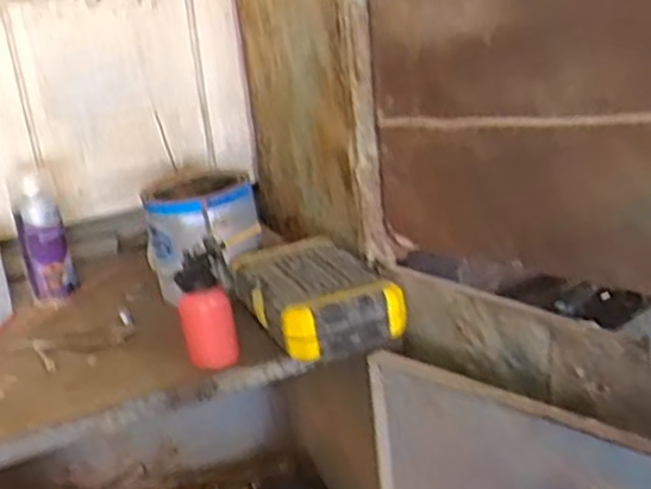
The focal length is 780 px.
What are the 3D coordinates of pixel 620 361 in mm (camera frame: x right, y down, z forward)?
(298, 118, 799)

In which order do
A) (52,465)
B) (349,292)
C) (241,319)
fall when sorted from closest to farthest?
(349,292), (241,319), (52,465)

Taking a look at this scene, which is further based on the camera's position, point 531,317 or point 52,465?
point 52,465

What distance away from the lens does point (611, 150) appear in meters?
0.763

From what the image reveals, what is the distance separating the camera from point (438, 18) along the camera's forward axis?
0.862m

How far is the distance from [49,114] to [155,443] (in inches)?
25.11

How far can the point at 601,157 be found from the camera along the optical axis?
77.1 cm

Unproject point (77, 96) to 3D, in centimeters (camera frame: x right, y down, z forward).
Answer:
(-40.2, -24.0, 125.4)

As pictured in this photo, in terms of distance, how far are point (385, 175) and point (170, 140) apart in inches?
18.83

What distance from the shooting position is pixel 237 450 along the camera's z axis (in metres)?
1.497

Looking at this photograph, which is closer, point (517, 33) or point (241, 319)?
point (517, 33)

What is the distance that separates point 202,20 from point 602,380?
85.6cm

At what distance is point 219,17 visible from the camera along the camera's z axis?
51.43 inches

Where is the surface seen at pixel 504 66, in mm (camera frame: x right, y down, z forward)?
(188, -188, 838)

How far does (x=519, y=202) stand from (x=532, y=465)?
0.285m

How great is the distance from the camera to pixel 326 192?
3.654 feet

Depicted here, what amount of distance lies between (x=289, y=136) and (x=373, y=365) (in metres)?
0.407

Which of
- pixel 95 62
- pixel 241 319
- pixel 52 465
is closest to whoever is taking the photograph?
pixel 241 319

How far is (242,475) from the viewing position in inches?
58.77

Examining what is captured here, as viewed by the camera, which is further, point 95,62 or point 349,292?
point 95,62

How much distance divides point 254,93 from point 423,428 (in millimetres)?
625

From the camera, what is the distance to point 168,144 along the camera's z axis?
4.230 feet

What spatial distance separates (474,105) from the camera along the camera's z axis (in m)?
0.883
